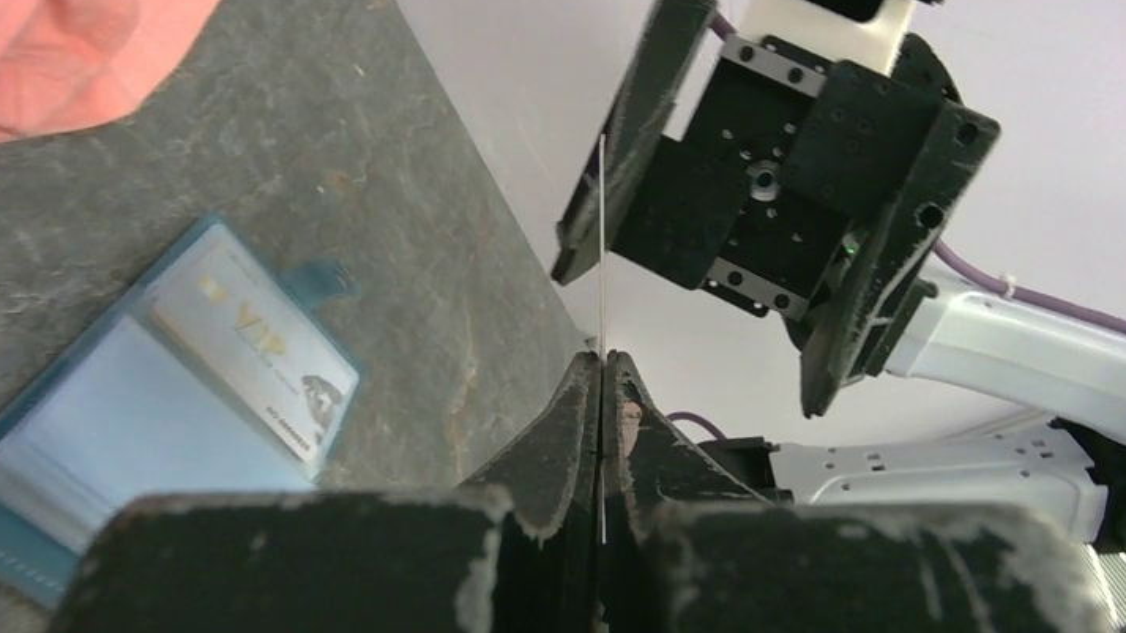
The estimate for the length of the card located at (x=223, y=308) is 89mm.
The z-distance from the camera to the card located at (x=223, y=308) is 265mm.
